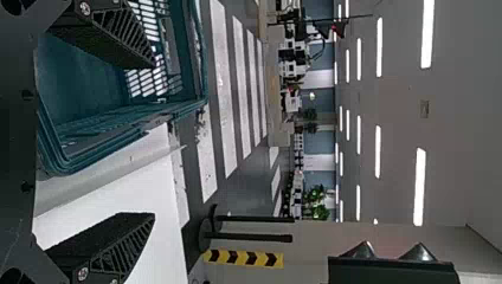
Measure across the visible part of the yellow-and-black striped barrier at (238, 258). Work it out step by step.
True size ~ 79.1 cm
Opposite edges: (203, 256), (283, 261)
Size in the image = sqrt((283 - 203)**2 + (261 - 256)**2) = 80 px
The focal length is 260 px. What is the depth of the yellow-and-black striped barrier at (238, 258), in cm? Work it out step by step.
Distance = focal length * true size / size in the image = 260 * 79.1 / 80 = 257.1 cm
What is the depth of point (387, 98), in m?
5.221
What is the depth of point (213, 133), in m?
2.924
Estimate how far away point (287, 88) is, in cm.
906.8
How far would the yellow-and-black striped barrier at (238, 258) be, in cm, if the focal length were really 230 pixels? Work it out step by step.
Distance = focal length * true size / size in the image = 230 * 79.1 / 80 = 227.4 cm
